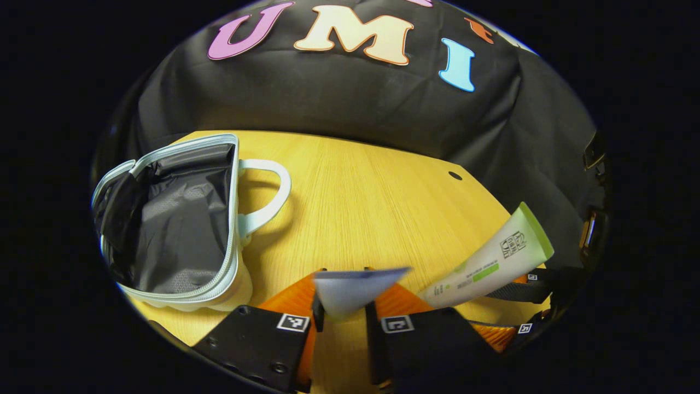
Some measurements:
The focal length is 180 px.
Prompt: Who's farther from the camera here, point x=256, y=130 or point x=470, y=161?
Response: Farther: point x=470, y=161

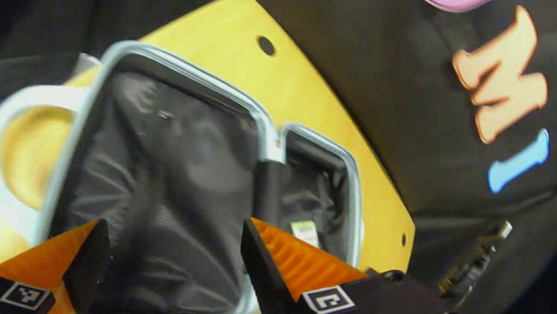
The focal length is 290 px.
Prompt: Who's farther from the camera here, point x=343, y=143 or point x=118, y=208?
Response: Farther: point x=343, y=143

